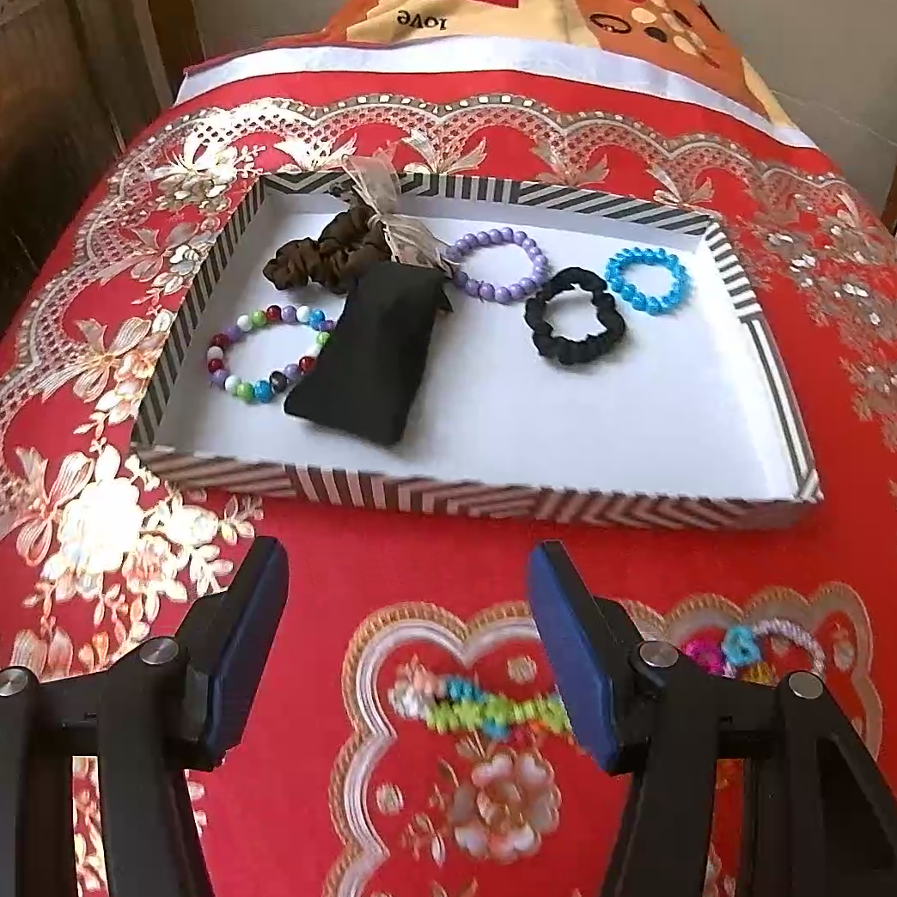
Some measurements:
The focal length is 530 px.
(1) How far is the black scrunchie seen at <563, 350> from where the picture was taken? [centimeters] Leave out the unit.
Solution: 27.4
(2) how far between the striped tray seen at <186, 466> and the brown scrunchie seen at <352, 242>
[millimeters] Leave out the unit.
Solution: 177
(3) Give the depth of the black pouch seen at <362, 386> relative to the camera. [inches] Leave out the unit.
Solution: 9.6
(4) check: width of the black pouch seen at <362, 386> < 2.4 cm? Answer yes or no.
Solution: no
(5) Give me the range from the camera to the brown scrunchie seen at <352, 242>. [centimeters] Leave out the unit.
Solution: 31.9
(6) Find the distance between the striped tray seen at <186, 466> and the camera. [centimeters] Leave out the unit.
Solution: 22.3
